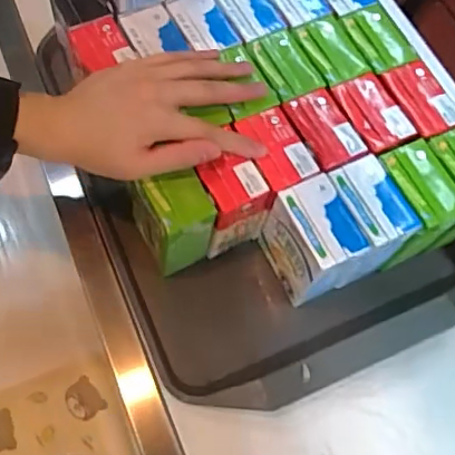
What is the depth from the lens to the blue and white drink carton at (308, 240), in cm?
48.3
